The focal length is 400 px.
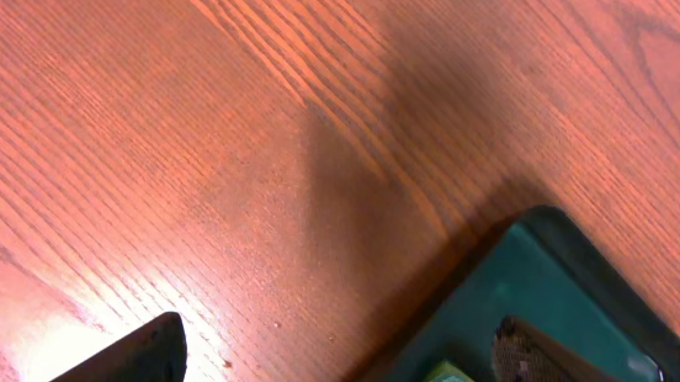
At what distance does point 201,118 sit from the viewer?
0.263m

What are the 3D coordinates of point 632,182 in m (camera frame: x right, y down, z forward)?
(0.232, -0.006, 0.314)

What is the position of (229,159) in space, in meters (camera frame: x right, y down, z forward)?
(-0.072, -0.020, 0.262)

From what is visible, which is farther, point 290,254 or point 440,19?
point 440,19

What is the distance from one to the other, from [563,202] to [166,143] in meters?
0.286

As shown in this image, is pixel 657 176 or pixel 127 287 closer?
pixel 127 287

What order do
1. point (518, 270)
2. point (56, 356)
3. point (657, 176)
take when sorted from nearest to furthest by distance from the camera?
point (56, 356) → point (518, 270) → point (657, 176)

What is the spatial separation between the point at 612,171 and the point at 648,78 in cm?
9.1

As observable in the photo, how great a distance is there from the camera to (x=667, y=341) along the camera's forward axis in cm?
26.3

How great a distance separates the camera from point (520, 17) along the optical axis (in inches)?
12.45

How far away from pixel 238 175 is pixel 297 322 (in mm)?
102

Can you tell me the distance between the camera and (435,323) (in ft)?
0.876

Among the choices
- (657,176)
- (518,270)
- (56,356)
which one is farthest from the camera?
(657,176)

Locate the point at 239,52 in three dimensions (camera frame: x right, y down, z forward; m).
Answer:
(-0.069, -0.094, 0.273)

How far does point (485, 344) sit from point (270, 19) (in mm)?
270

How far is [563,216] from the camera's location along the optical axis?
254 millimetres

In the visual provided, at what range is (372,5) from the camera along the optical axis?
295 mm

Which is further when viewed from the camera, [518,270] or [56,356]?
[518,270]

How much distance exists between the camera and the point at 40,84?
24.8 centimetres

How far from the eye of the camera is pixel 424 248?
277 millimetres

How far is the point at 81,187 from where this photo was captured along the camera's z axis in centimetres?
24.4

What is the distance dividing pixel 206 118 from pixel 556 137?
0.847ft

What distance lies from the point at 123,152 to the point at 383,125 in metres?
0.172
